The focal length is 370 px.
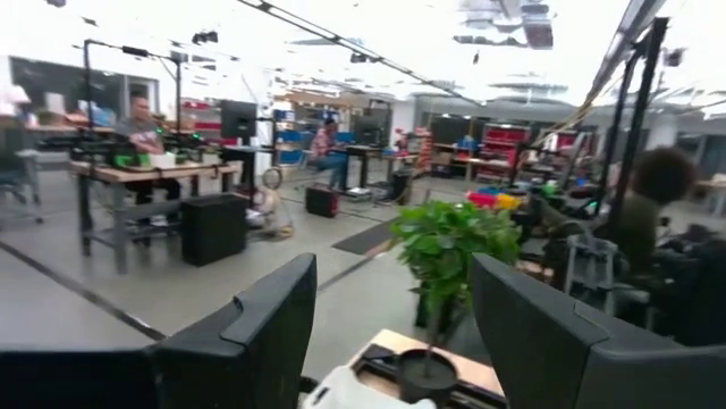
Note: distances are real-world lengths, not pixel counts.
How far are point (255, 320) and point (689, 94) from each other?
5.791 meters

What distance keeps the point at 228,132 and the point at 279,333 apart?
171.75 inches

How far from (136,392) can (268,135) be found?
5.161 meters

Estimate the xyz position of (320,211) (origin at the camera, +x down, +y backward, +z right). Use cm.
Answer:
(6.4, -539.7, -65.6)

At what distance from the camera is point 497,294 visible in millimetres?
87

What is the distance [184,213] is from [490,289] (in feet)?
12.002

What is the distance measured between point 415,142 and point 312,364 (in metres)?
4.028

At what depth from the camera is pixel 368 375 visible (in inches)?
32.08

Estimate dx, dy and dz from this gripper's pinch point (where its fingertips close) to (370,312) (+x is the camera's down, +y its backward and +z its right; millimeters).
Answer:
(787, -2699, 29)

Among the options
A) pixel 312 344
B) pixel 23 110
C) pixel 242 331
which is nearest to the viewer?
pixel 242 331

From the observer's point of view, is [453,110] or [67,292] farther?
[453,110]

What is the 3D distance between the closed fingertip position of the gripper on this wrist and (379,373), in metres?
0.789

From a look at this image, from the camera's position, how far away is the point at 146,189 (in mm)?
3311

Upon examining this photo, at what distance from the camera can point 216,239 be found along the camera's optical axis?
3467 mm

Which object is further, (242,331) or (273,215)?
(273,215)

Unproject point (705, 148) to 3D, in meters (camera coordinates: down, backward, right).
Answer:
(-0.701, -4.300, 4.028)

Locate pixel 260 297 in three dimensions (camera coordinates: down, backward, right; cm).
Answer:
(1.8, -7.5, -2.1)

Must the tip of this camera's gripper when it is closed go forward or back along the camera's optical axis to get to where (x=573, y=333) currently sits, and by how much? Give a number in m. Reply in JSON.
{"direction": "back", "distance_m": 0.047}

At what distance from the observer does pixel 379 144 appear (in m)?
5.628

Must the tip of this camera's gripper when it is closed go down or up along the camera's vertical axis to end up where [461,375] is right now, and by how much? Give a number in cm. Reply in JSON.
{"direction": "down", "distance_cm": 35.9}

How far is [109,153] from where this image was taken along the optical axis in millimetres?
3129

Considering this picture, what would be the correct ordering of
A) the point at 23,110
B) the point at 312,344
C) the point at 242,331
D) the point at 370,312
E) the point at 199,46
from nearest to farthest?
the point at 242,331
the point at 312,344
the point at 370,312
the point at 23,110
the point at 199,46

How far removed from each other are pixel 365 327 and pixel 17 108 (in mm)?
4511

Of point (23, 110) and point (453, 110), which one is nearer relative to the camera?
point (23, 110)

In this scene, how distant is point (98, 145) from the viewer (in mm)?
3078

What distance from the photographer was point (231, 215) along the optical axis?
3.575 metres

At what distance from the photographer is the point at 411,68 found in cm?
525.9
